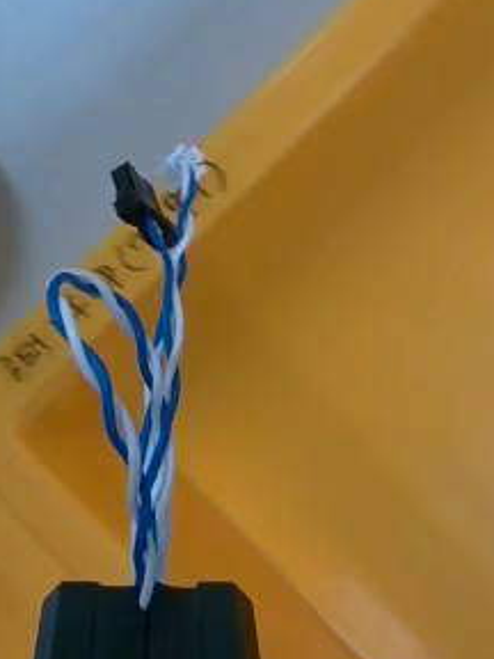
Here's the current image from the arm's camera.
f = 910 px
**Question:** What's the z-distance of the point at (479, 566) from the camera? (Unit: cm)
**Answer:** 32 centimetres.

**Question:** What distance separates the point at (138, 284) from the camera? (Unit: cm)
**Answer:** 23 centimetres.

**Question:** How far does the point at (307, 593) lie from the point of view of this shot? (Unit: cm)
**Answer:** 32 centimetres.

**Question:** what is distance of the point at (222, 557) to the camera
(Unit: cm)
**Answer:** 31 centimetres.

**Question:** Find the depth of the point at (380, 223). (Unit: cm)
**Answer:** 29 centimetres.

